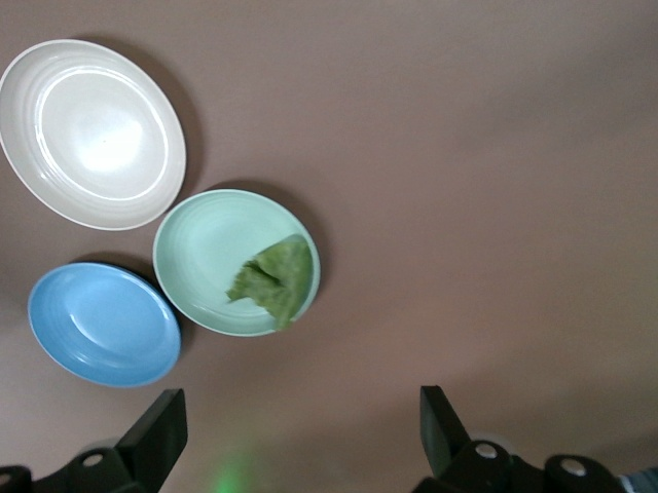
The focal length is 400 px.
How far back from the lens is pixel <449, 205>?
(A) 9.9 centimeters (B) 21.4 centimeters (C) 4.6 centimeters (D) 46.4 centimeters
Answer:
(D) 46.4 centimeters
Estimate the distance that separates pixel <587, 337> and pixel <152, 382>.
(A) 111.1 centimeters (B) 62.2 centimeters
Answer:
(B) 62.2 centimeters
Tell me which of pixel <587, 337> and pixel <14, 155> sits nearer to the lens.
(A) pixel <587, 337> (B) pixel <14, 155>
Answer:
(B) pixel <14, 155>
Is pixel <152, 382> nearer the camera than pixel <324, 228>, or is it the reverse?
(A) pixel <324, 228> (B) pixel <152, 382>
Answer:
(A) pixel <324, 228>
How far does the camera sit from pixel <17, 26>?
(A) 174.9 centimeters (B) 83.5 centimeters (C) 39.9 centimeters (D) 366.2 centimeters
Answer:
(C) 39.9 centimeters
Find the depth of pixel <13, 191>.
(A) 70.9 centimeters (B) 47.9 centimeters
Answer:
(B) 47.9 centimeters
